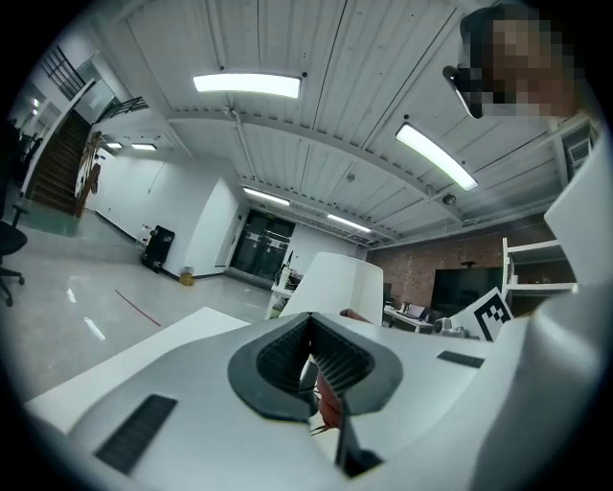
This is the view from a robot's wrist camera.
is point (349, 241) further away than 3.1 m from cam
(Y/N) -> Y
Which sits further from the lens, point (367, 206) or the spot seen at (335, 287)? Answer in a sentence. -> Point (367, 206) is farther.
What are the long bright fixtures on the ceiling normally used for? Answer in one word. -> Lighting
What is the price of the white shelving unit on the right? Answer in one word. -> Unknown
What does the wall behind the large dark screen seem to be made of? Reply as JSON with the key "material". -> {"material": "brick"}
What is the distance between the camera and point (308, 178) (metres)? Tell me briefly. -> About 2.78 m from the camera.
